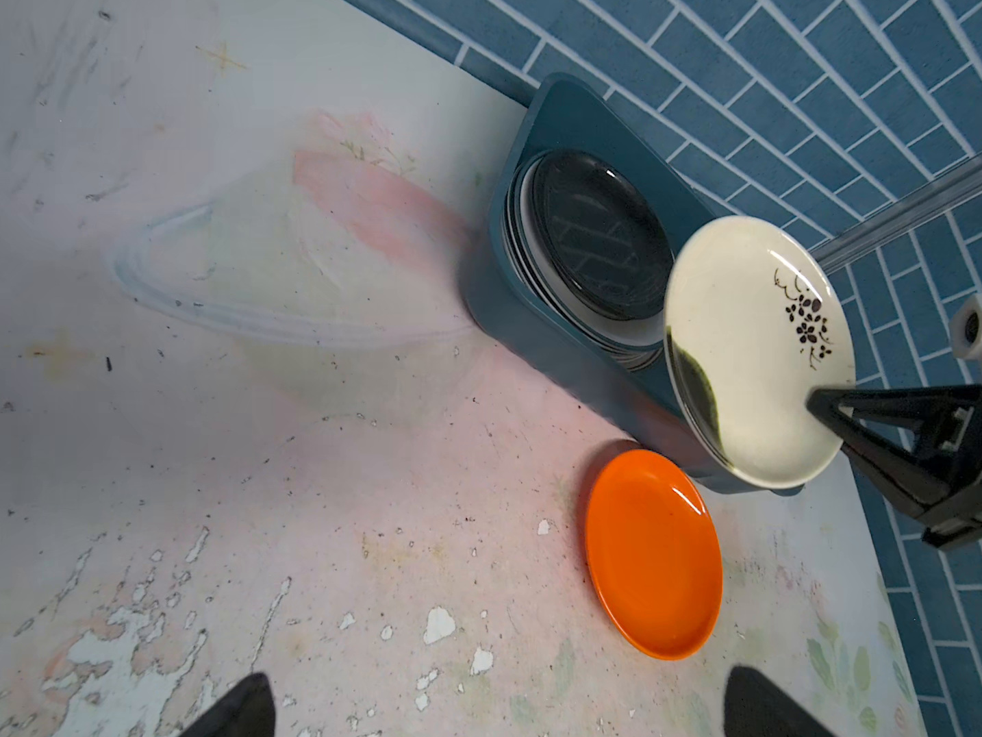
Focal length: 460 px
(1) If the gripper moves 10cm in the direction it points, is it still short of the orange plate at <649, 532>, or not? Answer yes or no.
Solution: Yes.
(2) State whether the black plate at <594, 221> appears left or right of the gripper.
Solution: Right.
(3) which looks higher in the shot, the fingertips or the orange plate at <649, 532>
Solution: The orange plate at <649, 532>.
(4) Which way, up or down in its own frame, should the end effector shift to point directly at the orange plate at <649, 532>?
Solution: Down.
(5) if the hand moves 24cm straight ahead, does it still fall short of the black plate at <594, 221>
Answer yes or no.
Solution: Yes.
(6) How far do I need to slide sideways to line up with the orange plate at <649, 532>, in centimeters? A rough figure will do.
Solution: Right by 13cm.
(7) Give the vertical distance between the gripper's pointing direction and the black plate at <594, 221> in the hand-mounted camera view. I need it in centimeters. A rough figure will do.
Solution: Up by 6cm.
